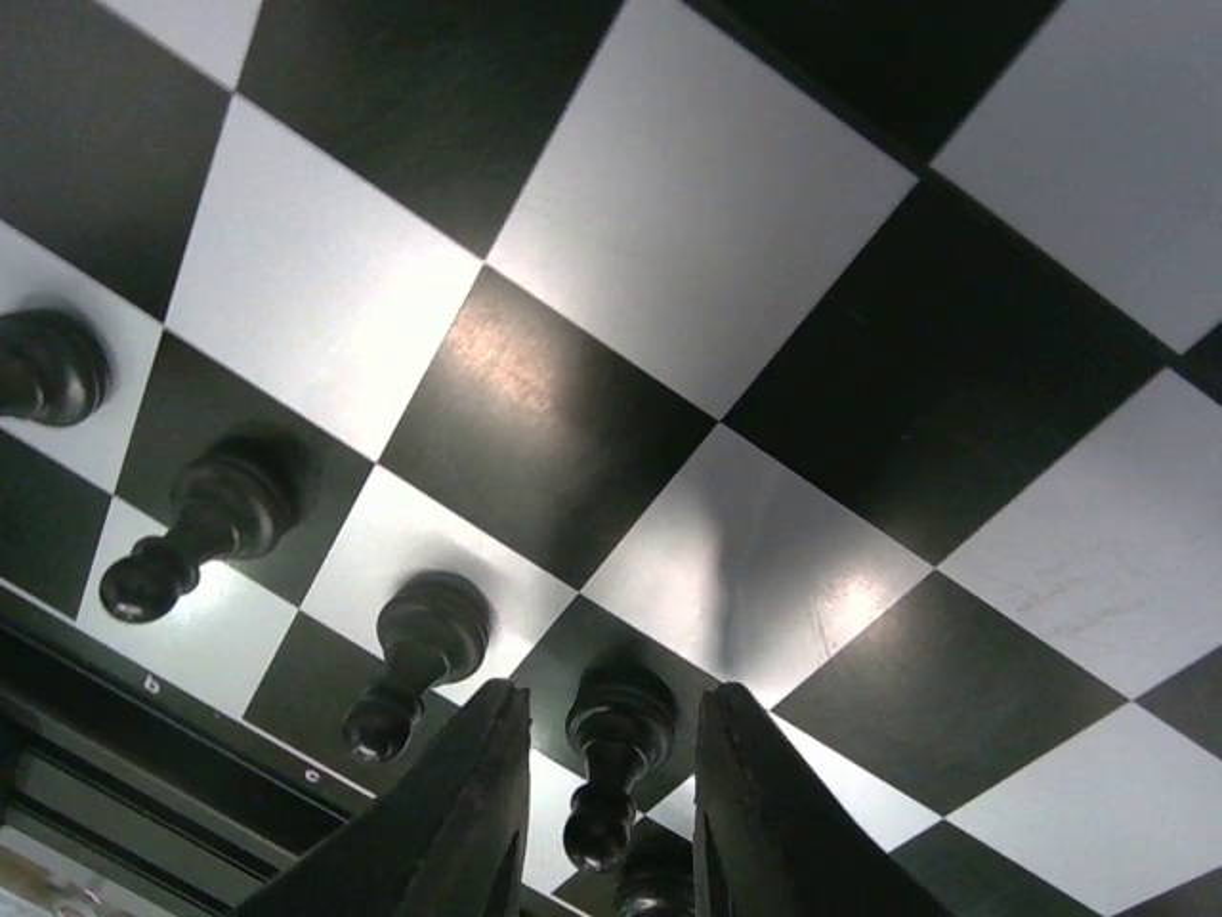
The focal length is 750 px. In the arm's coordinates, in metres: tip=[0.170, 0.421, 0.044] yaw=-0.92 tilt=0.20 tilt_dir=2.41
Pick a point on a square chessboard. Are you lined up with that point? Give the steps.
Square chessboard: at (774, 339)
Going straight down, the gripper lands at: (634, 668)
Offset right in the picture ≈ 0.014 m
Offset up in the picture ≈ 0.048 m
Picture right, in the arm's axes = (cos(yaw), sin(yaw)) = (cos(-0.92), sin(-0.92)) = (0.606, -0.796)
Picture up, in the arm's axes = (-sin(yaw), cos(yaw)) = (0.796, 0.606)
Move = offset right * picture right + offset up * picture up = 0.014 * (0.606, -0.796) + 0.048 * (0.796, 0.606) = (0.047, 0.018) m
Target = tip + move = (0.170, 0.421) + (0.047, 0.018) = (0.217, 0.439) m
Distance to move = sqrt(0.047^2 + 0.018^2) = 0.050 m
Lined up (within 0.02 m)? 0.050 >= 0.02, so no
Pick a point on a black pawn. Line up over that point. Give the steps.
Black pawn: at (434, 629)
Going straight down, the gripper lands at: (634, 668)
Offset right in the picture ≈ -0.027 m
Offset up in the picture ≈ 0.008 m
Picture right, in the arm's axes = (cos(yaw), sin(yaw)) = (cos(-0.92), sin(-0.92)) = (0.606, -0.796)
Picture up, in the arm's axes = (-sin(yaw), cos(yaw)) = (0.796, 0.606)
Move = offset right * picture right + offset up * picture up = -0.027 * (0.606, -0.796) + 0.008 * (0.796, 0.606) = (-0.010, 0.026) m
Target = tip + move = (0.170, 0.421) + (-0.010, 0.026) = (0.160, 0.447) m
Distance to move = sqrt((-0.010)^2 + 0.026^2) = 0.028 m
Lined up already (within 0.02 m)? 0.028 >= 0.02, so no
